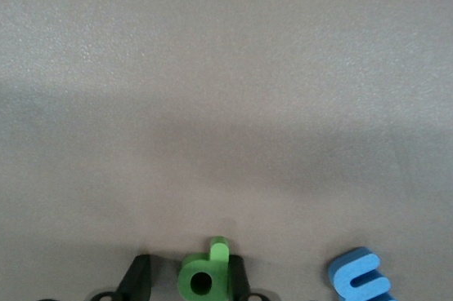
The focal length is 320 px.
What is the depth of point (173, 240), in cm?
15.1
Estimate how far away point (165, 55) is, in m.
0.14
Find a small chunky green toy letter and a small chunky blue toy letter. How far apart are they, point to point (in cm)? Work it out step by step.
Small chunky green toy letter: pixel (202, 277), depth ~ 15.5 cm
Small chunky blue toy letter: pixel (362, 287), depth ~ 14.6 cm
Gap in the image plane ~ 7.5 cm
Depth gap = 15.5 - 14.6 = 0.9 cm
Distance = sqrt(gap in the image plane**2 + depth gap**2) = sqrt(7.5**2 + 0.9**2) = 7.6 cm
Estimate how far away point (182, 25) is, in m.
0.13
